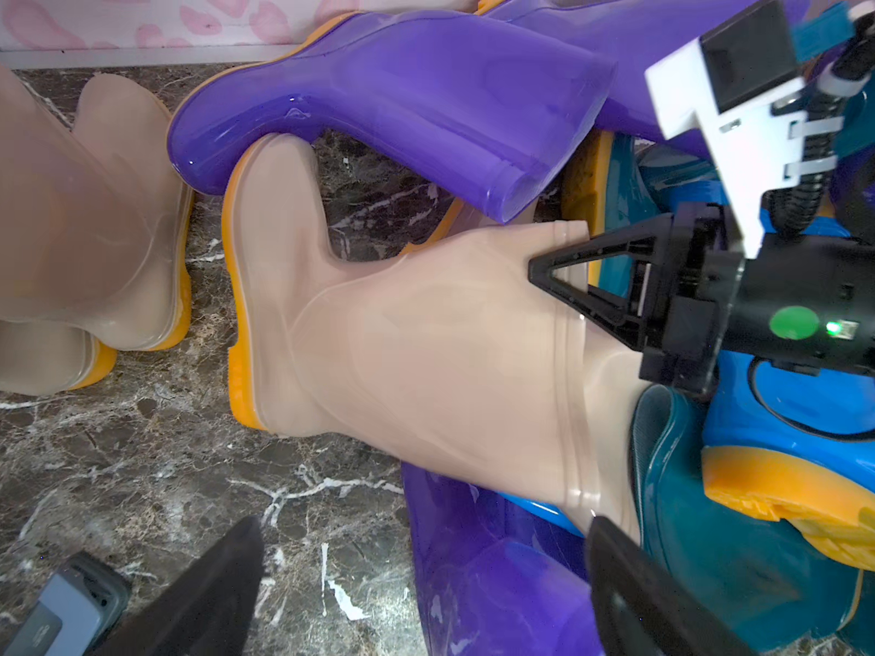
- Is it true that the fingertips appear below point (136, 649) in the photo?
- No.
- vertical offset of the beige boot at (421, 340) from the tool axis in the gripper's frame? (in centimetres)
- The TCP, moving up or down in the gripper frame to center on the beige boot at (421, 340), needs to go 3.4cm down.
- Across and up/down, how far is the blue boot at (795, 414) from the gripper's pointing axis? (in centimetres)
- In gripper coordinates, pointing the fingers straight at the blue boot at (795, 414) calls for a shift of 25.0cm right and 7.1cm down.
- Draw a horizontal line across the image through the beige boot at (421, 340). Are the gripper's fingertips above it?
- No.
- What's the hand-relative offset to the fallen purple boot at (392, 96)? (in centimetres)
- The gripper-frame move from the fingertips to the fallen purple boot at (392, 96) is 2.5cm left, 11.1cm up and 29.6cm forward.
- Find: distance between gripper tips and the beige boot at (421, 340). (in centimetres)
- Measured from the fingertips, the beige boot at (421, 340) is 16.4cm away.
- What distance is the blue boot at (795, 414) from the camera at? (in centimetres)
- The blue boot at (795, 414) lies at roughly 24.4cm from the camera.
